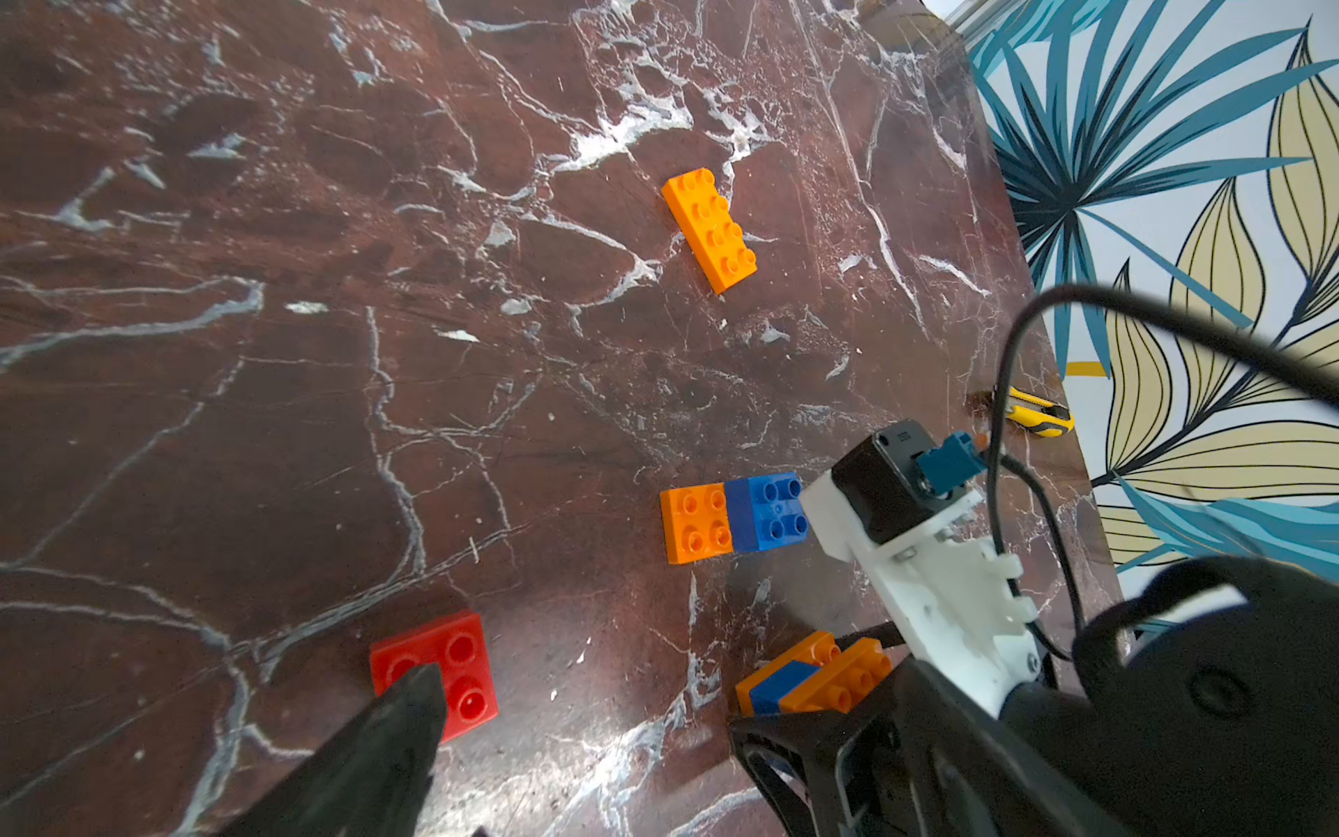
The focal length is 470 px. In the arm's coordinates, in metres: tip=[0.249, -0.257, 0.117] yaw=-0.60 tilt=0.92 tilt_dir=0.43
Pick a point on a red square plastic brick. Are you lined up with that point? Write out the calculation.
Red square plastic brick: at (448, 640)
Spot straight below the gripper: (513, 628)
Error right in the image ~ -0.026 m
Error up in the image ~ 0.001 m
Image right, in the arm's axes = (cos(yaw), sin(yaw)) = (cos(-0.60), sin(-0.60)) = (0.825, -0.565)
Image up, in the arm's axes = (-sin(yaw), cos(yaw)) = (0.565, 0.825)
Move = error right * image right + error up * image up = -0.026 * (0.825, -0.565) + 0.001 * (0.565, 0.825) = (-0.021, 0.016) m
New position = tip + move = (0.249, -0.257) + (-0.021, 0.016) = (0.228, -0.241) m
Length of the move = sqrt((-0.021)**2 + 0.016**2) = 0.026 m
Lined up (within 0.02 m)? 0.026 >= 0.02, so no
